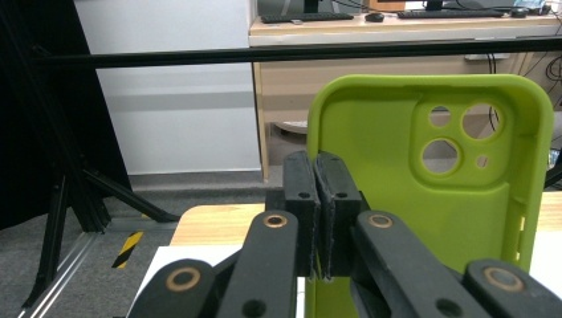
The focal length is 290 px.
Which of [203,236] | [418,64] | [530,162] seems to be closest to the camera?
[530,162]

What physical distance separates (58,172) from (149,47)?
610 millimetres

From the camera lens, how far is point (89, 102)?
3.465 feet

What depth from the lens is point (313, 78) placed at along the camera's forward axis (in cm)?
129.7

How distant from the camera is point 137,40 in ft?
3.783

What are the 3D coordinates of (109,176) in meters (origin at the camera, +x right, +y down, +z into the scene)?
(-0.741, 0.079, 1.226)

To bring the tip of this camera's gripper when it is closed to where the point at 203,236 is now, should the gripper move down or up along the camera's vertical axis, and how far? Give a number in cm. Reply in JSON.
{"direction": "down", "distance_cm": 9.3}

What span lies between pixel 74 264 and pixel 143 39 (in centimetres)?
93.1

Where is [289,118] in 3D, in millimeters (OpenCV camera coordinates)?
(37, -193, 1396)

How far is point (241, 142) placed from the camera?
1.410 m

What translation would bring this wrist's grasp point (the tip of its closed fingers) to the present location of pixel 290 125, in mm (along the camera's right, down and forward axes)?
(48, -222, 1745)

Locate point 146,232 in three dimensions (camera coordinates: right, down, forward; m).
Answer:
(-0.602, 0.329, 1.271)

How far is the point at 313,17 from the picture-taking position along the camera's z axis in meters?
1.391

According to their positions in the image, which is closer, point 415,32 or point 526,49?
point 526,49

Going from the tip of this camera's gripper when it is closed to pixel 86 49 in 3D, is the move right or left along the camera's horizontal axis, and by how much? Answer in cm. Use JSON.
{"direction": "left", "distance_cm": 66.3}

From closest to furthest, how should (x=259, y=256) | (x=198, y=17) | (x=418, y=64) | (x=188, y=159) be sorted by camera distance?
(x=259, y=256) → (x=198, y=17) → (x=418, y=64) → (x=188, y=159)

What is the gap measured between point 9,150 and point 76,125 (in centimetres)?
22.1

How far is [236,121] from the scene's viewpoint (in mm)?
1351

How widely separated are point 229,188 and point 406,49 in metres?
1.007

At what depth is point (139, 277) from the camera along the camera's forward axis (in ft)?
3.506

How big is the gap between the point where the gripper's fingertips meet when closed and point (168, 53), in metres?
0.947

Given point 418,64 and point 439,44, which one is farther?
point 418,64

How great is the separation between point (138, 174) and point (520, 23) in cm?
187.3

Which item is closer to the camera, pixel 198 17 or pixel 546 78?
pixel 198 17

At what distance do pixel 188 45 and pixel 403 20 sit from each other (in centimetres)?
95.3

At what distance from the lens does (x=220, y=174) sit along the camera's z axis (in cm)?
149.0

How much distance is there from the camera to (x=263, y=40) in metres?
1.169
